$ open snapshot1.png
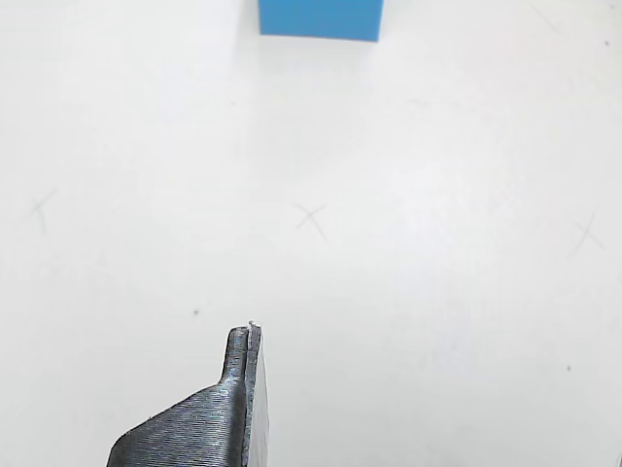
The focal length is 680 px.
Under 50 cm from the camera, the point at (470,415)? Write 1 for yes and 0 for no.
1
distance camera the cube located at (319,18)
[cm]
Approx. 26.5 cm.
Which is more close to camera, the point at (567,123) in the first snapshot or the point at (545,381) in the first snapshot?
The point at (545,381) in the first snapshot.
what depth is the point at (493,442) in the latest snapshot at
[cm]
Approx. 21.2 cm.
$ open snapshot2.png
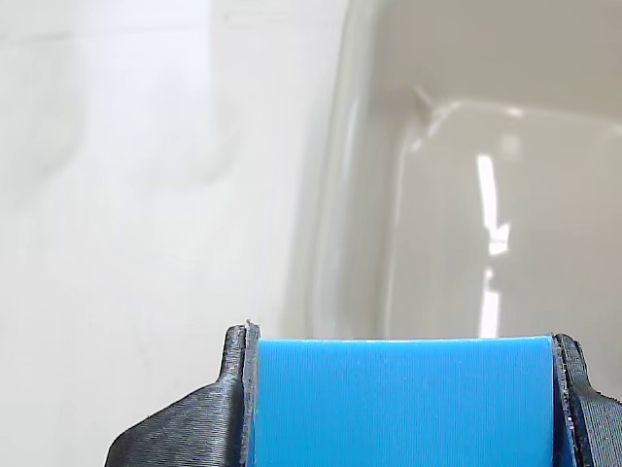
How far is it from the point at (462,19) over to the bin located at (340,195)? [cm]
Approx. 10.8 cm.
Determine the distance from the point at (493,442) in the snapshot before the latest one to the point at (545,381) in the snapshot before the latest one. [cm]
Approx. 2.9 cm.
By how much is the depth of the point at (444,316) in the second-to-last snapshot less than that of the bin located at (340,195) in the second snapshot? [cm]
8.8 cm.
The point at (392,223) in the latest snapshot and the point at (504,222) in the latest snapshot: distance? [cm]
Approx. 5.5 cm.
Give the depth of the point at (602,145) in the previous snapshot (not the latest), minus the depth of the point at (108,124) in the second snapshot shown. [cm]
-8.4 cm.
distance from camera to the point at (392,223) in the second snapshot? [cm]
Approx. 31.6 cm.
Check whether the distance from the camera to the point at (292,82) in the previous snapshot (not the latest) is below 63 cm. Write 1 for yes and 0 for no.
1
